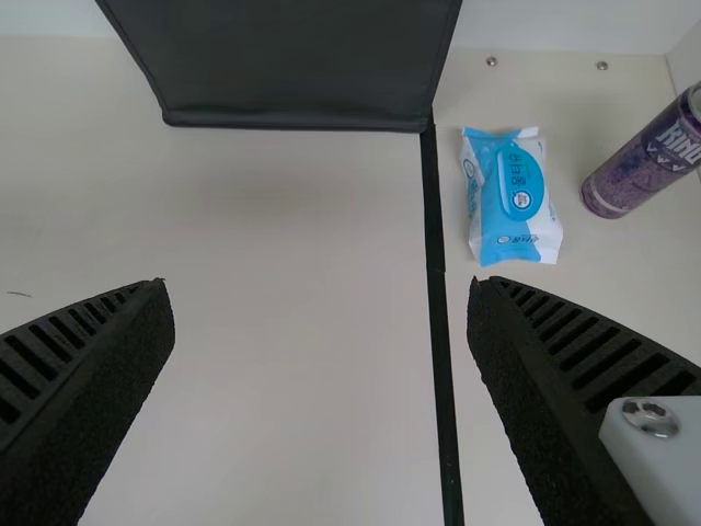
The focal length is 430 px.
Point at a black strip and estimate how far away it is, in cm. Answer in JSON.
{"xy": [451, 487], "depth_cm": 37.8}
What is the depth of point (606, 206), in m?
0.449
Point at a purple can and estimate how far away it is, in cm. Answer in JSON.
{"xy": [663, 152], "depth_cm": 36.3}
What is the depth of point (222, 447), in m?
0.381
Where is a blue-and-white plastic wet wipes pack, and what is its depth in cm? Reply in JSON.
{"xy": [515, 225], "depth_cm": 40.7}
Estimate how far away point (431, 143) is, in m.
0.490
